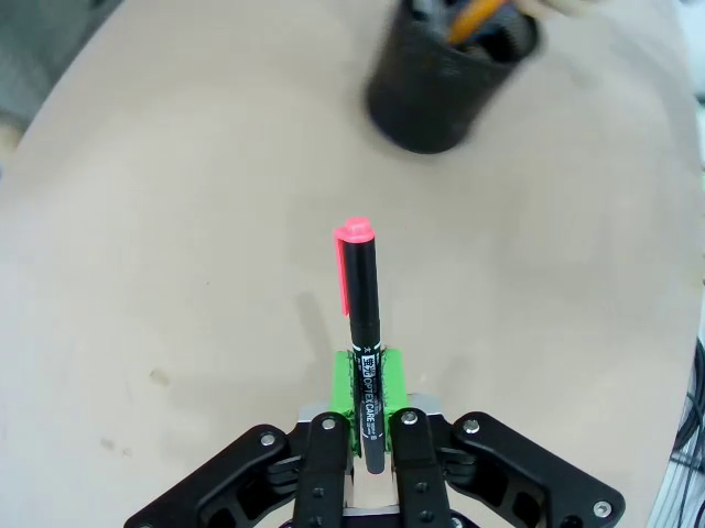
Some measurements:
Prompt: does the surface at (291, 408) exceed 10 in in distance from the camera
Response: no

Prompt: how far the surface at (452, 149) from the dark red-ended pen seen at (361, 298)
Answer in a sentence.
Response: The distance is about 6.6 in.

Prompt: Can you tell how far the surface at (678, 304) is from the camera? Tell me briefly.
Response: Approximately 10.6 in.

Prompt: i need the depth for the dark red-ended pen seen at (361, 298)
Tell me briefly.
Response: 5.2 in, roughly.

